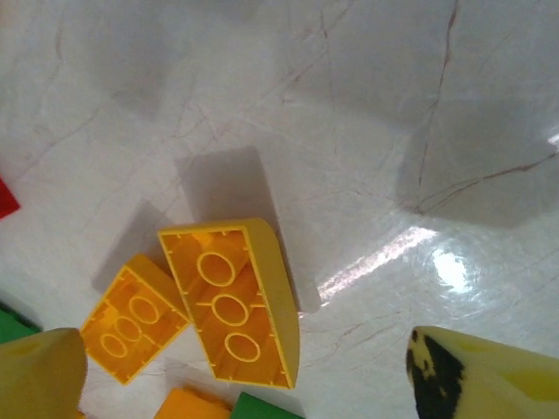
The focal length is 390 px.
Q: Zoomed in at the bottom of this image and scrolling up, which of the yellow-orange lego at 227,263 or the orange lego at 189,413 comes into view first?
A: the orange lego
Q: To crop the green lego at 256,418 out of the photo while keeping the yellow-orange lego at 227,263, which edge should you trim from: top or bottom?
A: bottom
